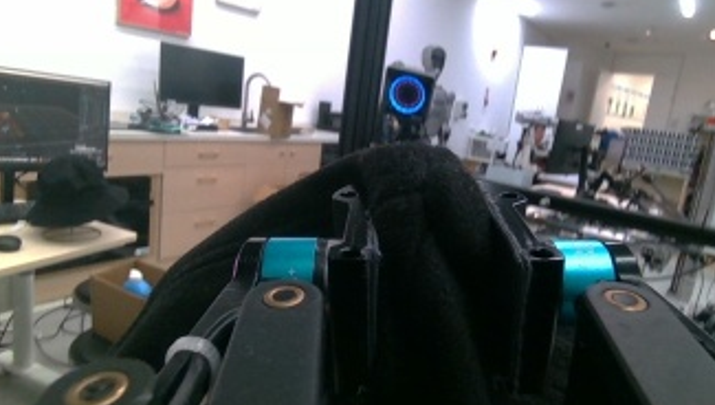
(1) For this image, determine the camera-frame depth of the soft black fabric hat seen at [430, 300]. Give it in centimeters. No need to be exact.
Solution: 9 centimeters
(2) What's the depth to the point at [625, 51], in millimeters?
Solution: 5526 millimeters
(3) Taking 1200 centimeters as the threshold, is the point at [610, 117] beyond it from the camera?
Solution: no
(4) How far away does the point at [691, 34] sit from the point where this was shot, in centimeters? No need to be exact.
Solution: 514 centimeters
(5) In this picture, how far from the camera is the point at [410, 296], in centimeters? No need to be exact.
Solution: 9 centimeters
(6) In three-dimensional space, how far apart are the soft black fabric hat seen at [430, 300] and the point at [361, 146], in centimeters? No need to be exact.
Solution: 132 centimeters
